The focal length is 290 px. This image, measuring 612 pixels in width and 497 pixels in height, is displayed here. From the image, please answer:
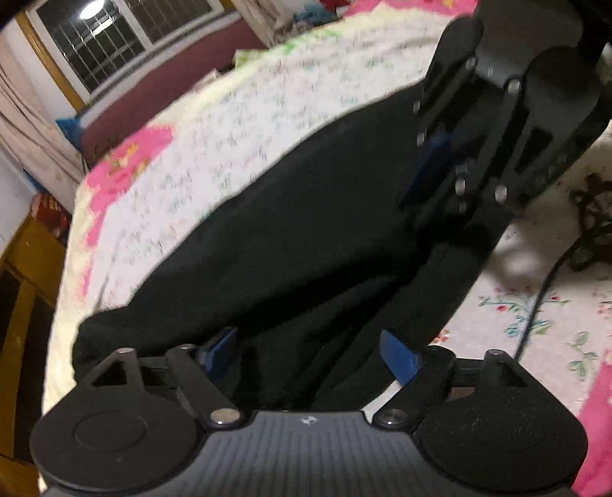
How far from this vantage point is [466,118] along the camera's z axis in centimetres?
12.1

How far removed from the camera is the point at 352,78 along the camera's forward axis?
0.413 metres

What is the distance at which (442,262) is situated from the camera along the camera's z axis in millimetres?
155

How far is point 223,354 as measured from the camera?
0.116m

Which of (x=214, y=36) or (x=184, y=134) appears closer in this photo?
(x=184, y=134)

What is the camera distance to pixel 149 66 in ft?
4.910

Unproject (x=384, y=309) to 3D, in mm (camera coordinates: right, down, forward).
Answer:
(44, 26, 159)

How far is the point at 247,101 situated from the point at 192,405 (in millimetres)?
596

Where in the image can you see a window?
[115, 42]

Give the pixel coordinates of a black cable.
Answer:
(543,291)

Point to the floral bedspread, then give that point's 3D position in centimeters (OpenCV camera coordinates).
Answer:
[214, 153], at (-14.6, -17.4, 41.0)

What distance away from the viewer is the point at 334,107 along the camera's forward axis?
350 millimetres

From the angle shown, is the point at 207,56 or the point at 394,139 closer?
the point at 394,139

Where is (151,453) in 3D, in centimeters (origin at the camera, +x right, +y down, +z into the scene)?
(-3.2, 3.9, 4.2)

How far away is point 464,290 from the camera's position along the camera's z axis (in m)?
0.147

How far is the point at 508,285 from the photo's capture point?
13.9cm

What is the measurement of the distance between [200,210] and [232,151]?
125 millimetres

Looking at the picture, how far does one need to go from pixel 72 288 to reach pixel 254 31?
2.237 metres

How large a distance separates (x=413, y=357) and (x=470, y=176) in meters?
0.083

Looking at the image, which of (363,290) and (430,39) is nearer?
(363,290)
